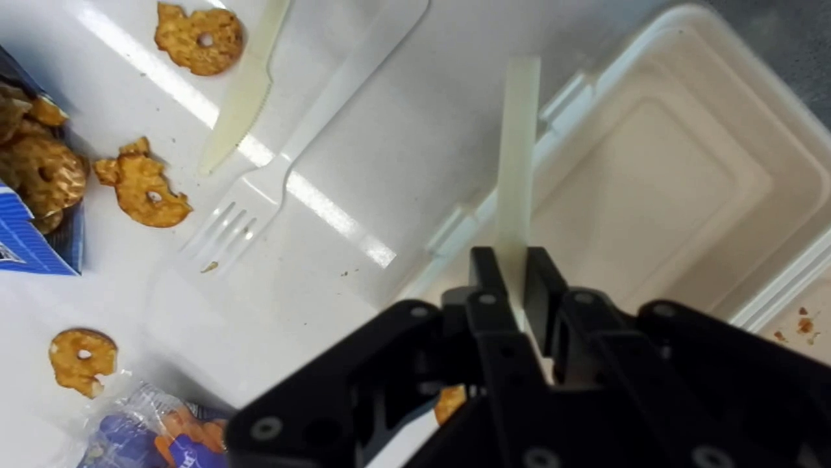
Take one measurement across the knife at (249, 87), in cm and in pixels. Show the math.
Real size ≈ 1.9 cm
Endpoints: (231, 81), (268, 95)
Apparent size = √((268 - 231)² + (95 - 81)²) = 40 px
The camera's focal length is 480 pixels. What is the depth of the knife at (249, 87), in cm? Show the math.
Depth = focal length · real size / apparent size = 480 · 1.9 / 40 = 22.8 cm
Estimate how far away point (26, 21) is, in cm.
22.9
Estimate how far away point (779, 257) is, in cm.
24.8
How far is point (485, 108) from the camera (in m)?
0.251
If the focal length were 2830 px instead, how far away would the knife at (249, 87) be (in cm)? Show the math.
Depth = focal length · real size / apparent size = 2830 · 1.9 / 40 = 134.4 cm
